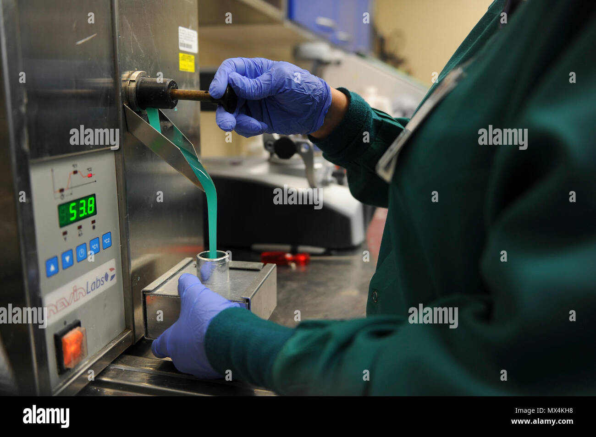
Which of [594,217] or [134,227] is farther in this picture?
[134,227]

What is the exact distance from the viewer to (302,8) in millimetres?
1975

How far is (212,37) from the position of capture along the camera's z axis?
6.64 ft

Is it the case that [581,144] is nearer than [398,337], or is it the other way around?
[581,144]

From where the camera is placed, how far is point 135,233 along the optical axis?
26.3 inches

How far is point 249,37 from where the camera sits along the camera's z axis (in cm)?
216

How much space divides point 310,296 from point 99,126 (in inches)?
21.8

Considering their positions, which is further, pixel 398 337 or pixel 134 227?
pixel 134 227

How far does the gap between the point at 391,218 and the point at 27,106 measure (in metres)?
0.40

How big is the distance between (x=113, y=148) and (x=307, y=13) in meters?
1.71

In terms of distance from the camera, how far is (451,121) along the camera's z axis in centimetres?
45

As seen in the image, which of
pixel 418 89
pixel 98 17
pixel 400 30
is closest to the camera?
pixel 98 17

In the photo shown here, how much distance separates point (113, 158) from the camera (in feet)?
2.03

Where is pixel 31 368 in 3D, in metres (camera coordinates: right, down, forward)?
(-0.29, 0.17, 0.49)

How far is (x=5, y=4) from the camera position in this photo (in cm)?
41

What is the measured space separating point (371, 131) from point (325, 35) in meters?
1.77

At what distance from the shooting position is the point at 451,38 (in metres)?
1.81

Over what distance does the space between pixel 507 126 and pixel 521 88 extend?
0.03 meters

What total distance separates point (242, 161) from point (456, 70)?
3.17 feet

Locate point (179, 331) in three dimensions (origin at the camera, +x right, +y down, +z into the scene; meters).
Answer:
(-0.16, 0.15, 0.58)

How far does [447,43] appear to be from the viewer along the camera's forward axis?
2.04m

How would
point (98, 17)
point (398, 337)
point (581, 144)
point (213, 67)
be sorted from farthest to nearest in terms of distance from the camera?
point (213, 67) → point (98, 17) → point (398, 337) → point (581, 144)

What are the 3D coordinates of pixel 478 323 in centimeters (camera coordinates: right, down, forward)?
(15, 9, 37)
